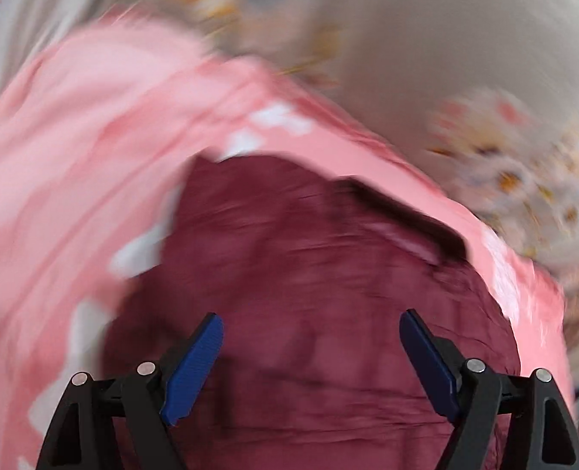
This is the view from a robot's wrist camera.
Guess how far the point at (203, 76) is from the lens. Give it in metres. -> Approx. 0.338 metres.
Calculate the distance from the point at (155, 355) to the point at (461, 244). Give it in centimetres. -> Approx. 39.7 centimetres.
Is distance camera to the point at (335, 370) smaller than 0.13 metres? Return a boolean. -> False
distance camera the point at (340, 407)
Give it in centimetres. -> Approx. 17.1 centimetres.
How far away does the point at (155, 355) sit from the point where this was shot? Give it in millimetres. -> Approx. 145 millimetres.
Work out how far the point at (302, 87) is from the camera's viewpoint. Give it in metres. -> Approx. 0.426 metres.
